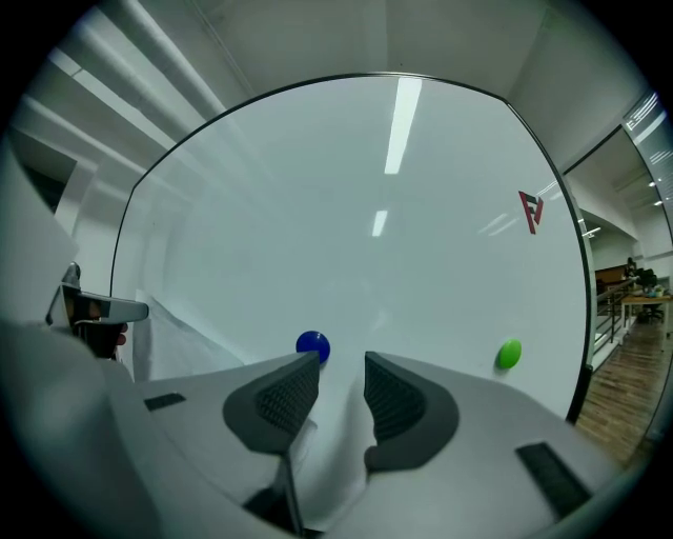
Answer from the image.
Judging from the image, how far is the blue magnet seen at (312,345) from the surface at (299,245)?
approx 90 millimeters
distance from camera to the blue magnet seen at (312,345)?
Approximately 125 millimeters.
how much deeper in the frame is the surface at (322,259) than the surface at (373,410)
Around 55 millimeters, I think.
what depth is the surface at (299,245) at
Somewhere near 145 millimeters.
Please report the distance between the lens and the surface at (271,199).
Maybe 163 millimeters.
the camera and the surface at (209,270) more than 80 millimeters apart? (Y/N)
Y
